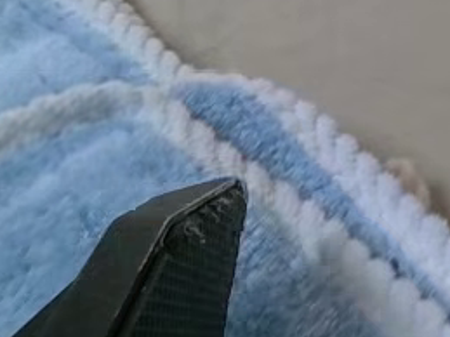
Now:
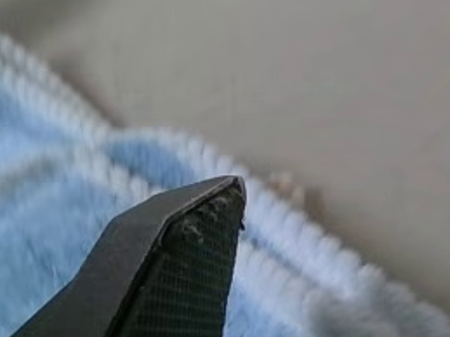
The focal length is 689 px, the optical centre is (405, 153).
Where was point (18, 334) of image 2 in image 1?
on the gripper
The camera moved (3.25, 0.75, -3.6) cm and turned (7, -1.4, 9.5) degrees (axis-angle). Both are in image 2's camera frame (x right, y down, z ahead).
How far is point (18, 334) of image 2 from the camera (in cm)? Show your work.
In image 1: it moves with the camera, so can't triangulate
Depth ~ 6.3 cm
